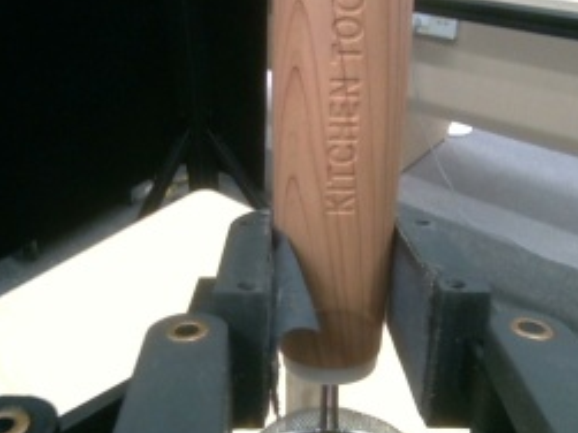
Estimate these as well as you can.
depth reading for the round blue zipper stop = not in view
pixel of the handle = x=332, y=114
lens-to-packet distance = no packet in this image
